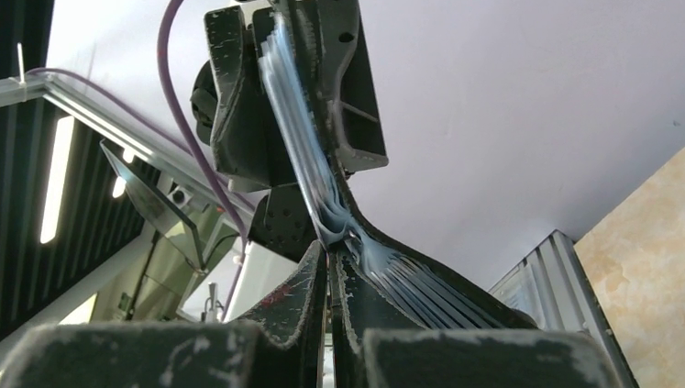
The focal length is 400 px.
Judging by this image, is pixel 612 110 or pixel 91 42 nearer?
pixel 612 110

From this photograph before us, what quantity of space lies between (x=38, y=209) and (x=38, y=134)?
70.0cm

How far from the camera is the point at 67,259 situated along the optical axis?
3610 mm

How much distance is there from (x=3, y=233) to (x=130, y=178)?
9.170 feet

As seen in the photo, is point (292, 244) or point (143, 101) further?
point (143, 101)

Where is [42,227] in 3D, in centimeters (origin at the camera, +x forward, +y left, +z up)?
(298.6, 229.1, -25.2)

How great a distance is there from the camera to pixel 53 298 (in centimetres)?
377.4

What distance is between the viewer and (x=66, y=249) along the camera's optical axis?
350.8cm

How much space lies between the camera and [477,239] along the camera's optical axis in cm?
67.9

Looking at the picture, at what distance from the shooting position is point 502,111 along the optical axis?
57.4cm

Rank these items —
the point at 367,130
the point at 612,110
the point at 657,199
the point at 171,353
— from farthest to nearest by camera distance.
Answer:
the point at 612,110
the point at 657,199
the point at 367,130
the point at 171,353

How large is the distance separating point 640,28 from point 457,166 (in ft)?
0.936

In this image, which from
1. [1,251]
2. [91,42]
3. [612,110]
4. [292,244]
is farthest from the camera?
[1,251]

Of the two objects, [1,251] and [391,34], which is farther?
[1,251]

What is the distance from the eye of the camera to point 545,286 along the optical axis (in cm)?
58.0

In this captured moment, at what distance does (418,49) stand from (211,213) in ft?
1.594

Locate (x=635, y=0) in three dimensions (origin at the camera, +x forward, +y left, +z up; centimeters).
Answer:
(47.4, -35.4, 23.4)

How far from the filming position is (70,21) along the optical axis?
27.18 inches

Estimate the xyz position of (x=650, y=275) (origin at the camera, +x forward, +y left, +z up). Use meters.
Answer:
(0.424, -0.332, -0.088)

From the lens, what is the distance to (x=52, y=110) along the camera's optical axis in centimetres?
243.4

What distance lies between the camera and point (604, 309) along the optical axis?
0.454 meters

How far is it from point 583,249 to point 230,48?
21.49 inches

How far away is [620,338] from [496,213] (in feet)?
0.869
